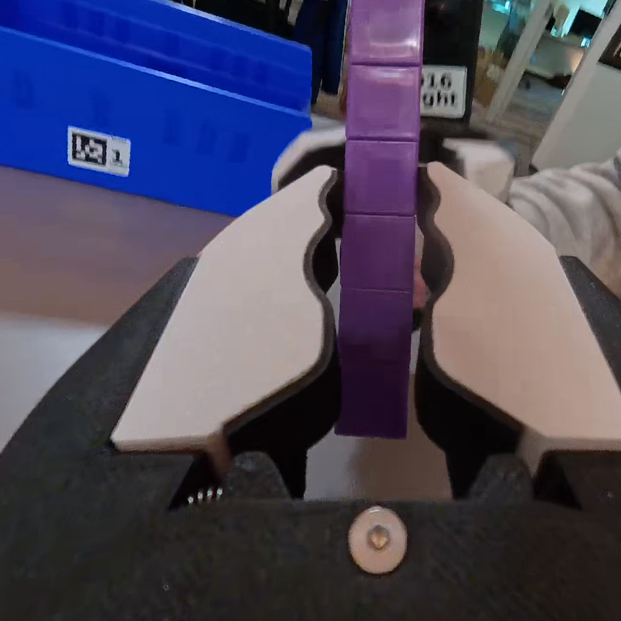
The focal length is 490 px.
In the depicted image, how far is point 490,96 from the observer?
407.1 cm

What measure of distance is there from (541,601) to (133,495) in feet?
0.15

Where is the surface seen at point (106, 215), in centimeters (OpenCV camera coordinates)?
(-14.0, -7.2, 36.2)

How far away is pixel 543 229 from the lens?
0.35 m

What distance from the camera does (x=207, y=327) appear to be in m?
0.09

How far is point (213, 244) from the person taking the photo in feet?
0.33

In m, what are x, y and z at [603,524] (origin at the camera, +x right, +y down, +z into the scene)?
(0.031, 0.022, 0.053)

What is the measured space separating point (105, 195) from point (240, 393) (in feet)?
1.14

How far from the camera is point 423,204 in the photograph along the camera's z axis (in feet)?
0.39

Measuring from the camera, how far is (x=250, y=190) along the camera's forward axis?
1.245 feet

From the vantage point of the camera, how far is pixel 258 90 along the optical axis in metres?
0.51

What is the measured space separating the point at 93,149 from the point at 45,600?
1.176 ft

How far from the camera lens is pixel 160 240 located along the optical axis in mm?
357

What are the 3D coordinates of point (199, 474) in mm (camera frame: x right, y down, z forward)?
(-13, 19, 70)

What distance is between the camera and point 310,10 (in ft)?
5.52
